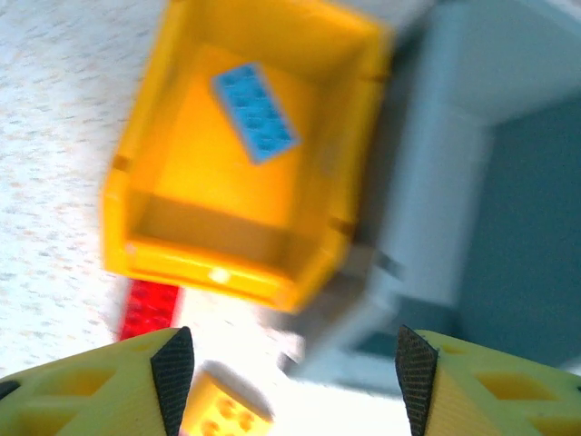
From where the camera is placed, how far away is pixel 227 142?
9.92 inches

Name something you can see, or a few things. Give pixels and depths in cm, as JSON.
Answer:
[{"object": "blue brick", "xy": [255, 111], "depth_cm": 24.0}, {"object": "yellow bin", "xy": [228, 273], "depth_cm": 20.8}]

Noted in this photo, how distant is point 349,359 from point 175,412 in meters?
0.143

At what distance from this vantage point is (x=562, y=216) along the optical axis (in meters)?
0.231

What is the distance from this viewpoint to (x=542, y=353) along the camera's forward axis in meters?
0.214

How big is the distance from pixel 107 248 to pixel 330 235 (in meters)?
0.118

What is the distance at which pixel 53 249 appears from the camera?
0.719ft

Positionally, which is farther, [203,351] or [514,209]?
[514,209]

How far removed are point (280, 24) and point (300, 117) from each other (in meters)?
0.070

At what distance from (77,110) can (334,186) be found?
0.174m

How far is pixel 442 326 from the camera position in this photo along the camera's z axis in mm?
292

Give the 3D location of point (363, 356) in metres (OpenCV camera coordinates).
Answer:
(0.044, 0.083, 0.210)

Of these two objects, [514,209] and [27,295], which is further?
[514,209]

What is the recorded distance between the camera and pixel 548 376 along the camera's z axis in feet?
0.211

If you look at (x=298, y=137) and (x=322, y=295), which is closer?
(x=322, y=295)

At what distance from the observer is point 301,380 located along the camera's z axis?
0.208 m

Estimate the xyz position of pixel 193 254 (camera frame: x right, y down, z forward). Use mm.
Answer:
(-55, 21, 202)

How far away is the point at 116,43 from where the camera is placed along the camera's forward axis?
237 mm
